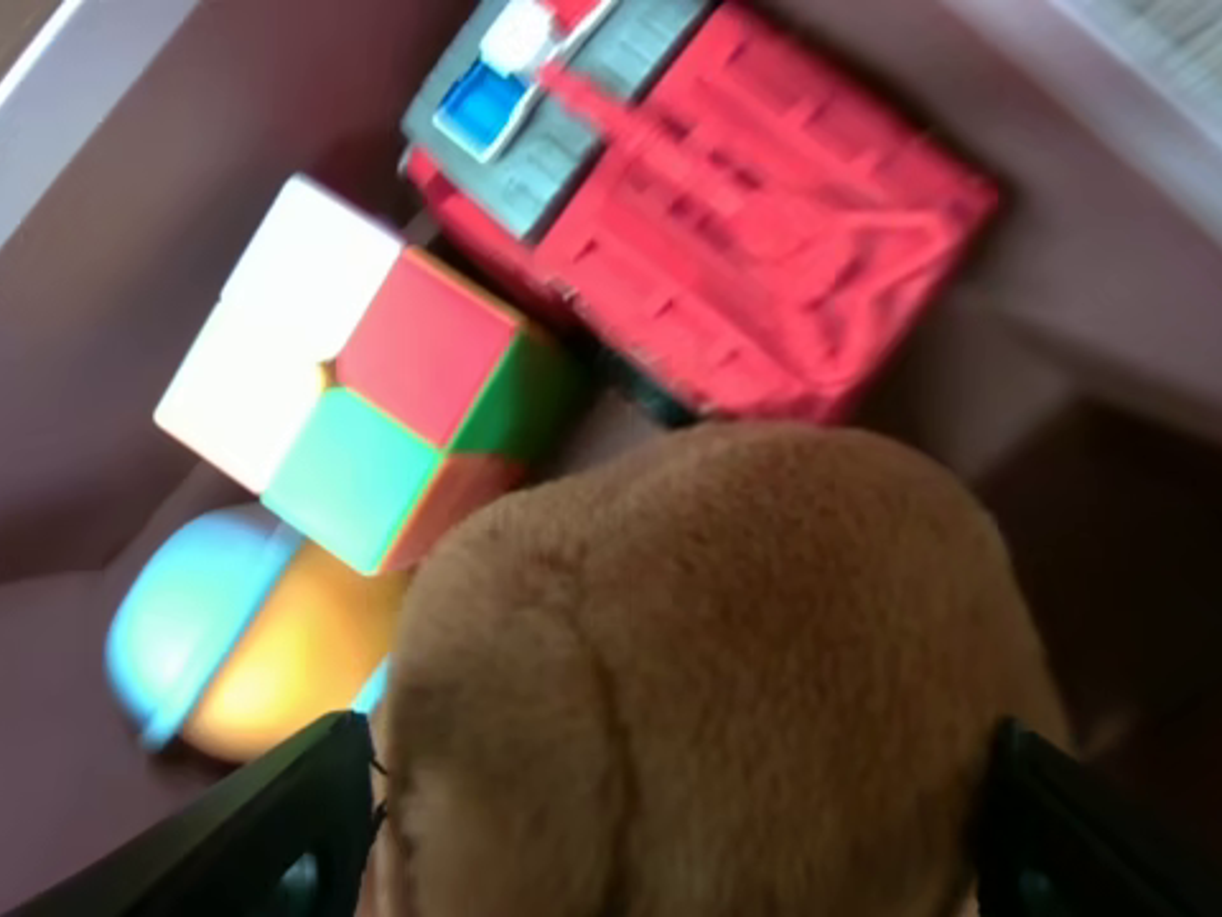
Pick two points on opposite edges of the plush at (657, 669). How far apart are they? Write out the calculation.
Physical span: about 7.7 cm
Endpoints: (390, 669), (1047, 669)
Span in pixels = 1047 - 390 = 657 px
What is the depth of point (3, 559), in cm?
16.5
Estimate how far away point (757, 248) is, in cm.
11.2
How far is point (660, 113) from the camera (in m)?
0.113
